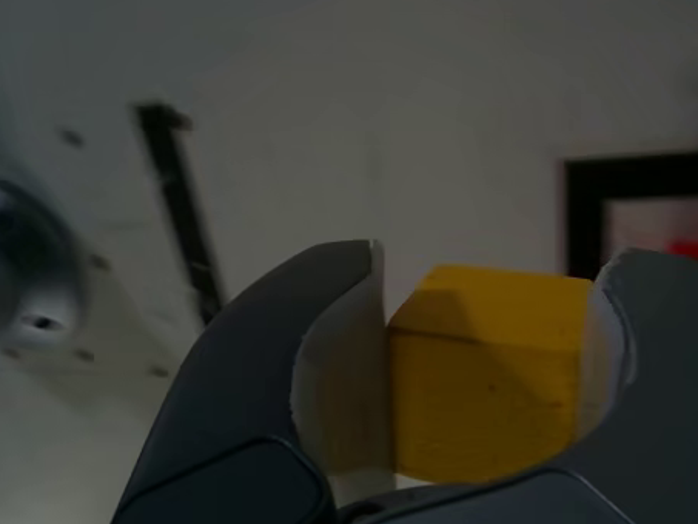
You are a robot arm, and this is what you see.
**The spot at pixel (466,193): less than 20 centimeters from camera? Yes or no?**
No

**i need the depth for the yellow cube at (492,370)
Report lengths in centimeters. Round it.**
11 centimeters

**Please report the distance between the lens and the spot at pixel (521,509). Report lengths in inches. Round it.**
2 inches

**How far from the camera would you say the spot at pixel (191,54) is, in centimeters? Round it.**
27 centimeters

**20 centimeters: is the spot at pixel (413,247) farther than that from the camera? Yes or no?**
Yes

